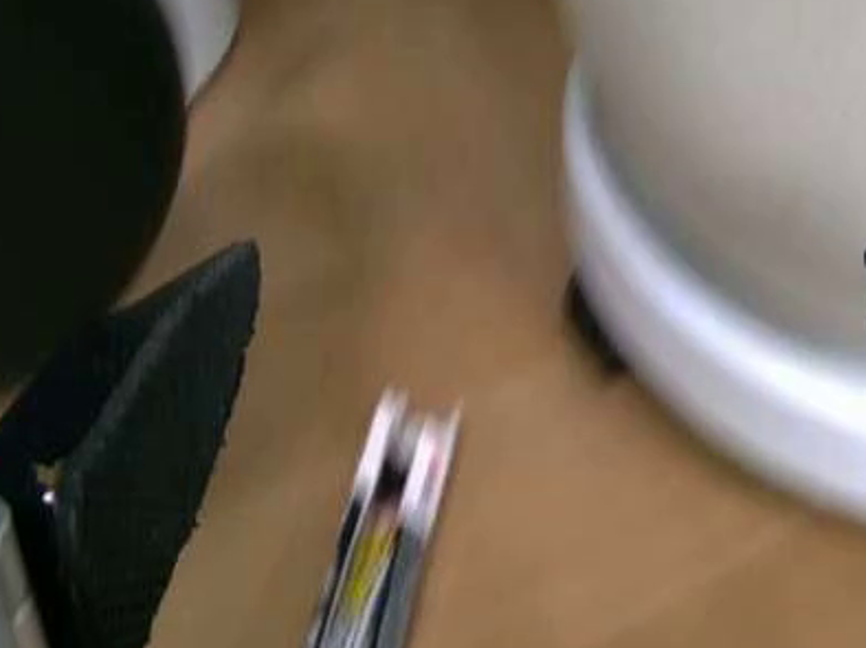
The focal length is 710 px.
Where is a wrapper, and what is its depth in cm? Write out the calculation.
Location: (376, 563)
Edge pixels: (336, 557), (421, 580)
Size in pixels = sqrt((421 - 336)^2 + (580 - 557)^2) = 88 px
Real size: about 5.2 cm
Distance from the camera = focal length * real size / size in pixels = 710 * 5.2 / 88 = 42.0 cm
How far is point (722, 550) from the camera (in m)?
0.412
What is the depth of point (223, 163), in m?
0.665
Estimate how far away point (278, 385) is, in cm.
51.0
